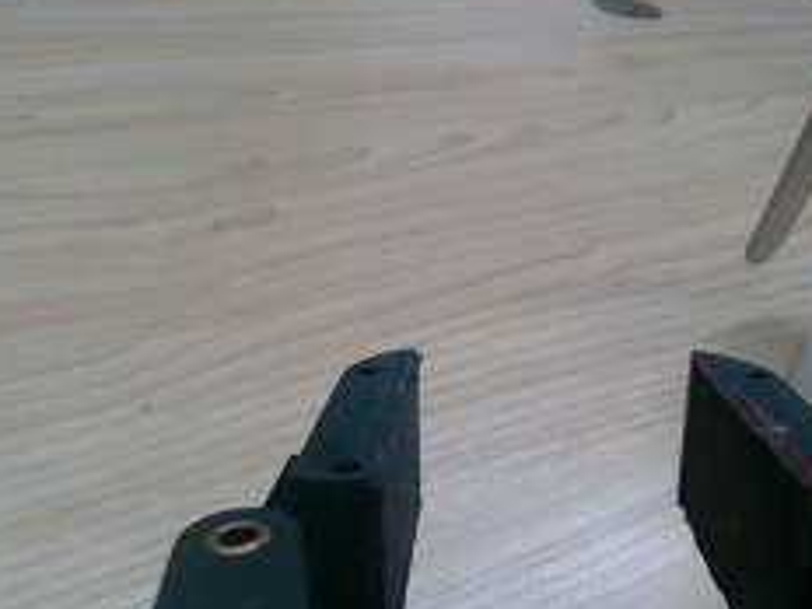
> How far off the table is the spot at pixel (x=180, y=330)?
roughly 0 millimeters
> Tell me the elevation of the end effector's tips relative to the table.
roughly 66 millimeters
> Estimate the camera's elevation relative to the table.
roughly 146 millimeters
